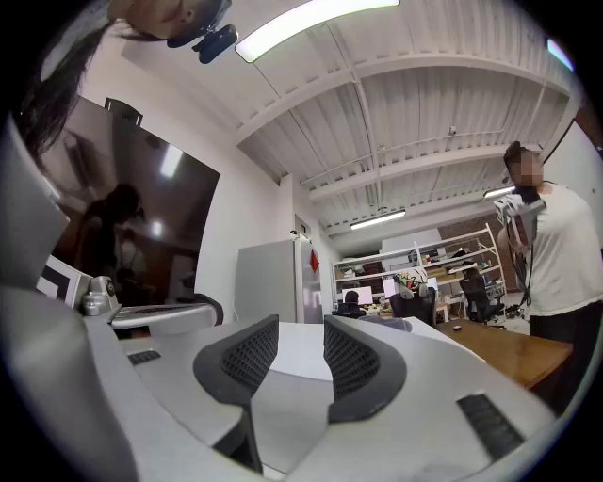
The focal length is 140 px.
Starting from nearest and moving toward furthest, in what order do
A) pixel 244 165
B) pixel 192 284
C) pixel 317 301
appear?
pixel 192 284, pixel 317 301, pixel 244 165

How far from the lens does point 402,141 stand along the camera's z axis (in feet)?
5.157

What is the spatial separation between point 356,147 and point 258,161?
144.6cm

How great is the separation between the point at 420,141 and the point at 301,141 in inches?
70.79

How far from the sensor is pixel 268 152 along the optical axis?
177.6 centimetres

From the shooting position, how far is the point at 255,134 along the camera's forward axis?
1.502 metres

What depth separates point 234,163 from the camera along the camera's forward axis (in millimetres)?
1328

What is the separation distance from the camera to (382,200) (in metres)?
2.895

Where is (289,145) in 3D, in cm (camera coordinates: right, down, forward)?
(-17.7, -133.1, 171.1)

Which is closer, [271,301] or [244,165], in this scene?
[271,301]

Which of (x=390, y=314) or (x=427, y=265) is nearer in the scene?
(x=390, y=314)

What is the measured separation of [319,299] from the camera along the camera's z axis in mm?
1162

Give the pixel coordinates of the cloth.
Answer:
[390, 323]

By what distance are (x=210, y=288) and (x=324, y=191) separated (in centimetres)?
223.9

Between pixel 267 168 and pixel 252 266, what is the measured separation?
5.555ft

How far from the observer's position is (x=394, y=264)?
3711mm

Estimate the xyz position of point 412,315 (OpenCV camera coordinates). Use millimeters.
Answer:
(1208, 806, 1238)

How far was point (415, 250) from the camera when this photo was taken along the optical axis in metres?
2.845
